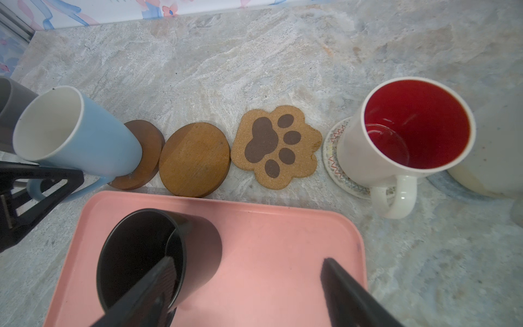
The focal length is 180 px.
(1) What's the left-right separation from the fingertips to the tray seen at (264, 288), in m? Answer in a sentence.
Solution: I'd say 0.021 metres right.
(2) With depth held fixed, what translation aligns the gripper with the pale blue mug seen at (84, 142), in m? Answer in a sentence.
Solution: 0.168 metres left and 0.019 metres up should do it.
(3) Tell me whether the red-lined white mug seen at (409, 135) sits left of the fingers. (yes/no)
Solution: no
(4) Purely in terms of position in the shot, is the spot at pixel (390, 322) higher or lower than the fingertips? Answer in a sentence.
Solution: In the shot, the spot at pixel (390, 322) appears lower than the fingertips.
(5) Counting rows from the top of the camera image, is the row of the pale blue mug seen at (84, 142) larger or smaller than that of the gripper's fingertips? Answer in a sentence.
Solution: The row number is smaller for the pale blue mug seen at (84, 142).
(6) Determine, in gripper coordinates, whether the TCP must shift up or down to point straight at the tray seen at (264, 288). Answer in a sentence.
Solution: For pointing at the tray seen at (264, 288), the required vertical shift in the end effector's frame is down.
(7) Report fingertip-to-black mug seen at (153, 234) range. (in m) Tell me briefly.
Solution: Roughly 0.157 metres.
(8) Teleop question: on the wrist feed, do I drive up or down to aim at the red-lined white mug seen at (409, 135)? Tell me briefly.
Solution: Looks like up.
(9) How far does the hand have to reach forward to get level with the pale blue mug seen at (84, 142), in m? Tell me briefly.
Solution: Around 0.122 metres forward.
